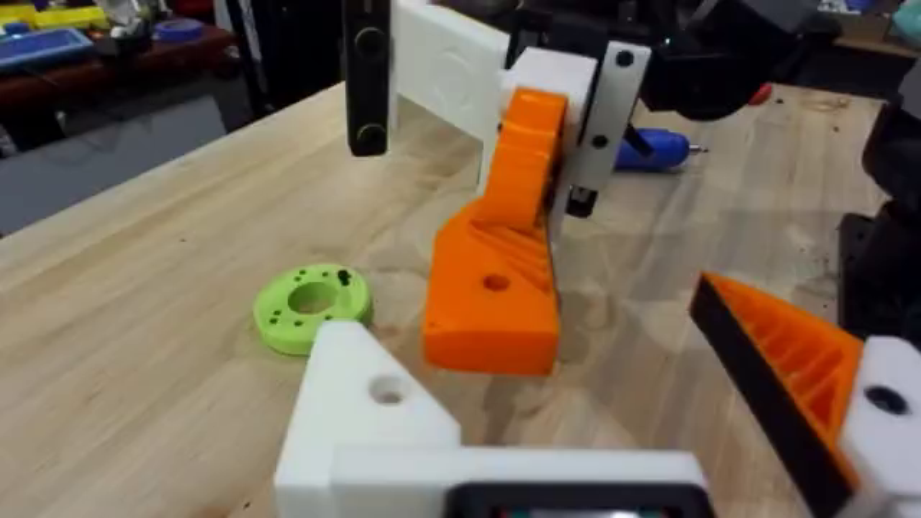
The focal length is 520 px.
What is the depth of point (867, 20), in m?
1.491
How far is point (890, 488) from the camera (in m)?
0.099
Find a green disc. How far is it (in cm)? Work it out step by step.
Location: (321, 292)
Edge pixels: (261, 331), (363, 279)
Span in the image = √((363 − 261)² + (331 − 279)²) = 114 px
Physical span ≈ 8.7 cm
Depth = focal length × physical span / span in the image = 520 × 8.7 / 114 = 39.7 cm
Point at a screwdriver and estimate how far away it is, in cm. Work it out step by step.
Location: (669, 144)
Edge pixels: (661, 128), (661, 170)
Span in the image = 170 − 128 = 42 px
Physical span ≈ 4.6 cm
Depth = focal length × physical span / span in the image = 520 × 4.6 / 42 = 57.0 cm
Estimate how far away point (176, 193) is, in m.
0.577
